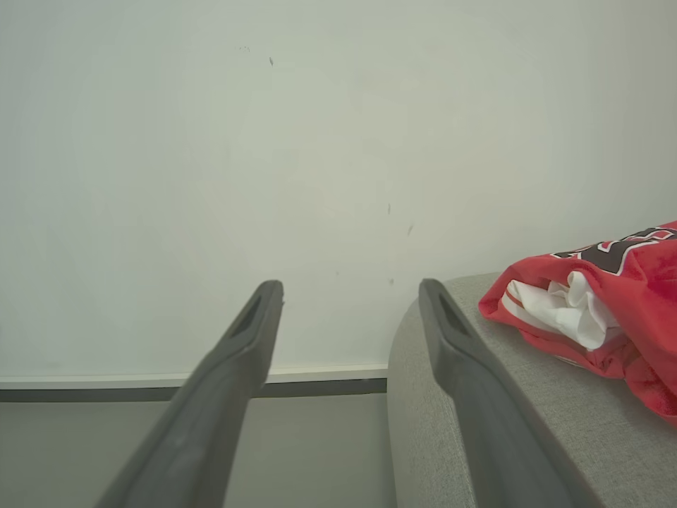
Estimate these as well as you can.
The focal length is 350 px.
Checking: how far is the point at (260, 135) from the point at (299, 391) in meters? 0.469 meters
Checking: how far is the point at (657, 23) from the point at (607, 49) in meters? 0.066 meters
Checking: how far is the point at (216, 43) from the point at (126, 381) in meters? 0.613 meters
